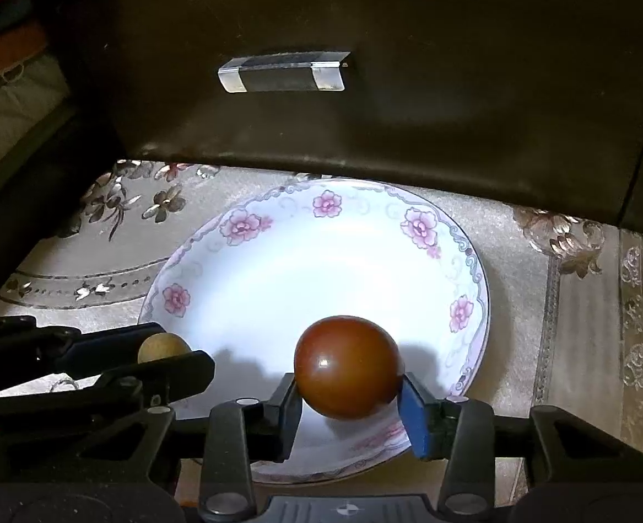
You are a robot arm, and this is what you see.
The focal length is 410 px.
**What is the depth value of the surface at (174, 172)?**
346 mm.

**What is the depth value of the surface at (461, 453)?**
68 mm.

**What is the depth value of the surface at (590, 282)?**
197 mm.

